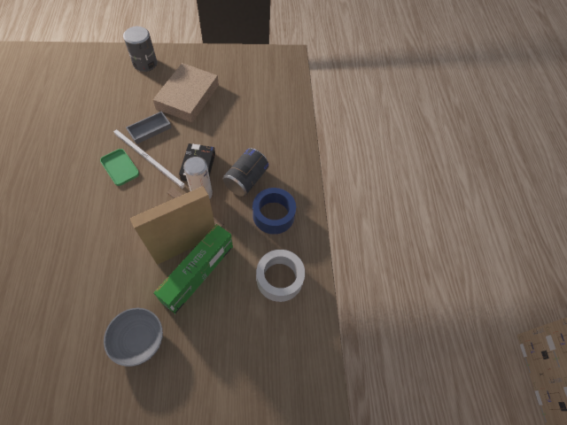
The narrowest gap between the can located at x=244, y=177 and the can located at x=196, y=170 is 33 millimeters.
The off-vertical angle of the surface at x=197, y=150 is 90°.
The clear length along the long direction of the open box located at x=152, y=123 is 103 millimeters.
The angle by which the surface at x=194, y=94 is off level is 0°.
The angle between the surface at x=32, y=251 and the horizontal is 0°.
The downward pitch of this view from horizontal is 62°.
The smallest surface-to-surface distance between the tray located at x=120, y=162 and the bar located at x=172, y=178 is 21 millimeters.
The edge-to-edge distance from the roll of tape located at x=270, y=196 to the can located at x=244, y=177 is 28 millimeters.
